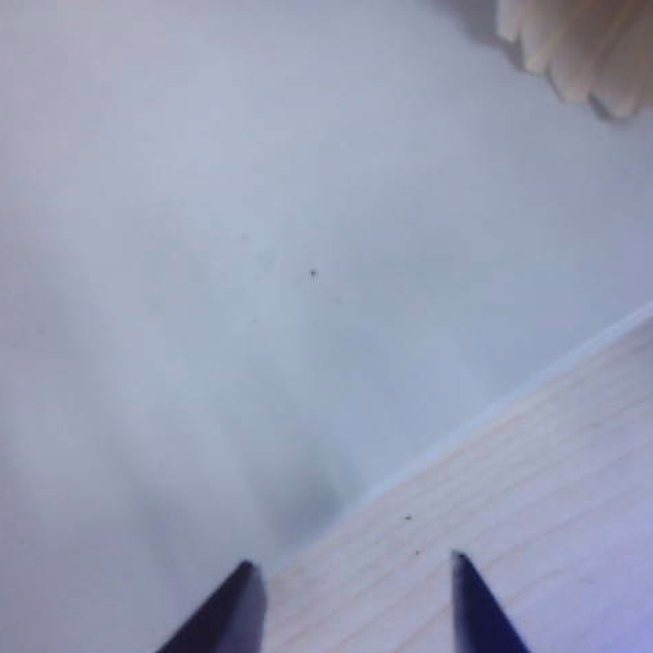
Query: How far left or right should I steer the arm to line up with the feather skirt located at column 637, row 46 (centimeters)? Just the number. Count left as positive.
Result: -6.3
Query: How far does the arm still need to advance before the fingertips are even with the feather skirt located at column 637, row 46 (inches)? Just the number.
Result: 4.2
